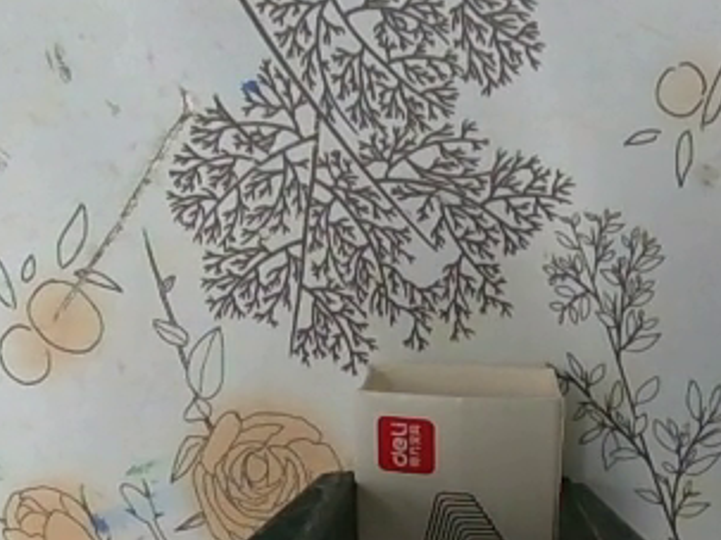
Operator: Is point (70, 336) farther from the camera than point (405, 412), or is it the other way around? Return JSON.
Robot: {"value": "point (70, 336)"}
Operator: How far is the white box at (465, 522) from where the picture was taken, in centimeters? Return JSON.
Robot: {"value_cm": 13.4}
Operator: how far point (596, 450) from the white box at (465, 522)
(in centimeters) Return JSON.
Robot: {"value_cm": 2.6}
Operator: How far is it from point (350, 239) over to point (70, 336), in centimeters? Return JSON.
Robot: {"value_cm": 4.9}
